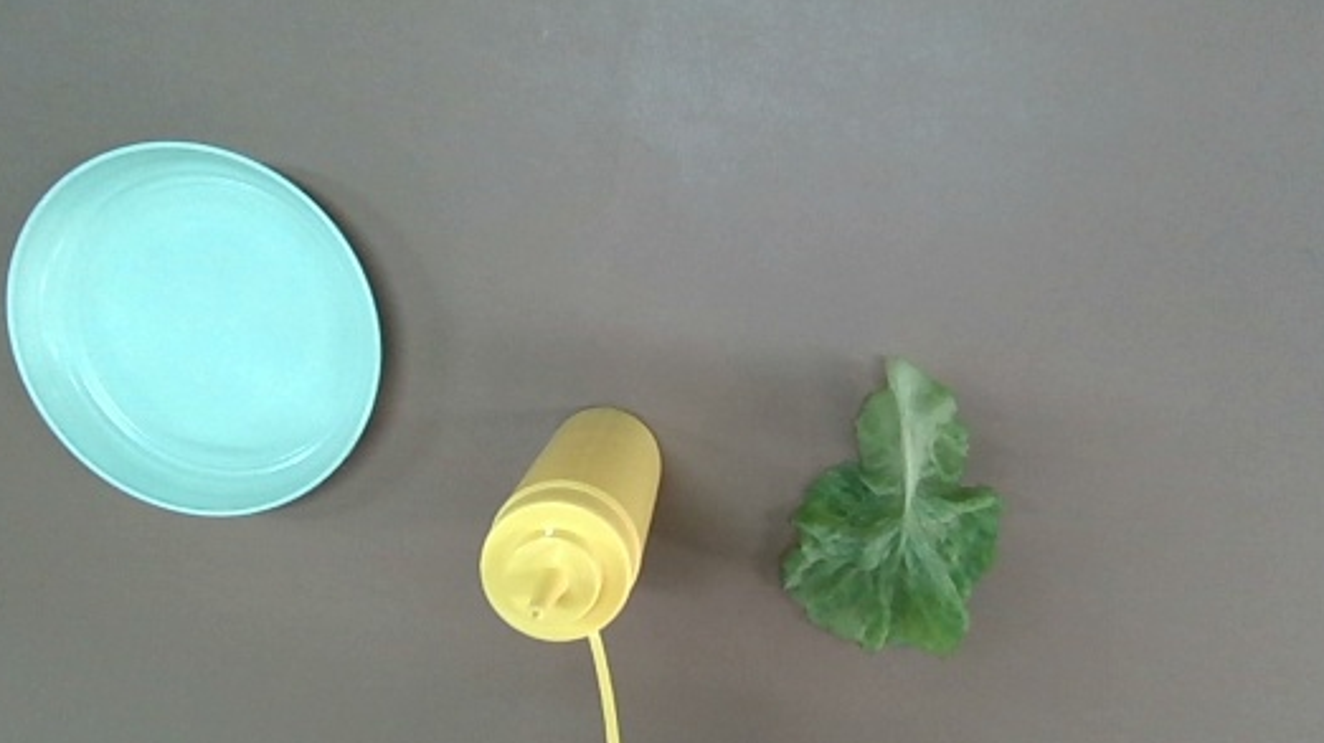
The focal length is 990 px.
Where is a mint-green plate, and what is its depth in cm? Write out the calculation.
Location: (188, 308)
Endpoints: (8, 328), (379, 328)
Apparent span = 379 − 8 = 371 px
True span ≈ 19.6 cm
Distance from the camera = focal length × true span ÷ apparent span = 990 × 19.6 ÷ 371 = 52.3 cm
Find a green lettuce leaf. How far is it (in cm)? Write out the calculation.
Location: (894, 549)
Endpoints: (848, 637), (957, 419)
Apparent span = √((957 − 848)² + (637 − 419)²) = 244 px
True span ≈ 14.0 cm
Distance from the camera = focal length × true span ÷ apparent span = 990 × 14.0 ÷ 244 = 56.8 cm
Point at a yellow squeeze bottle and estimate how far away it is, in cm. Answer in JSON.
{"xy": [561, 561], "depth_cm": 38.6}
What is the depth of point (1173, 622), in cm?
57.2
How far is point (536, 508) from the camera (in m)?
0.389
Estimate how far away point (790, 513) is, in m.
0.561
